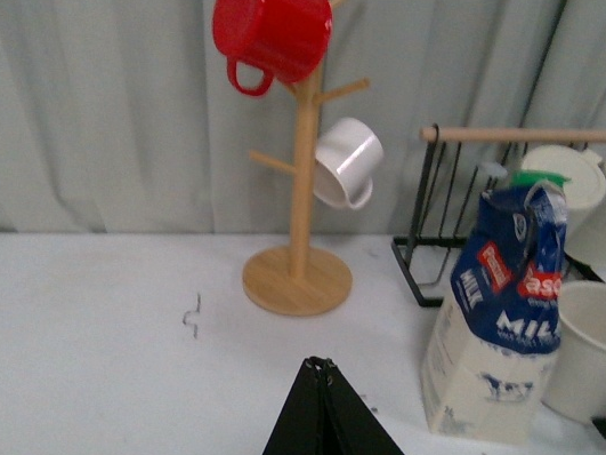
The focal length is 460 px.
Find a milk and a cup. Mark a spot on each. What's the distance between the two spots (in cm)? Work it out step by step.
Milk: at (497, 317), depth ≈ 28.2 cm
Cup: at (598, 351), depth ≈ 33.4 cm
Gap across the image ≈ 10.6 cm
Depth gap = 33.4 - 28.2 = 5.2 cm
Distance = sqrt(gap across the image^2 + depth gap^2) = sqrt(10.6^2 + 5.2^2) = 11.8 cm
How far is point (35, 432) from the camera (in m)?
0.36
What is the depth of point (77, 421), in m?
0.37
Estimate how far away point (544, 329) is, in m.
0.27
